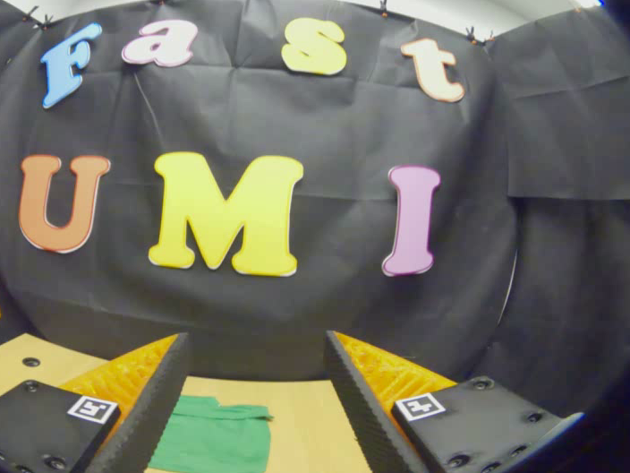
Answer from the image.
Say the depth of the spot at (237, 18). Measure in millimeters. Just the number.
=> 632
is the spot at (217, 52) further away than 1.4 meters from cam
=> no
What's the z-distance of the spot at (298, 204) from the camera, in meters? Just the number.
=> 0.662
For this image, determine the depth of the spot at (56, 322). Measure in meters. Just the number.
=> 0.507
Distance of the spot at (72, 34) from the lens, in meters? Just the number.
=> 0.462
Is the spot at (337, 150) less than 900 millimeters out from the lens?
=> yes
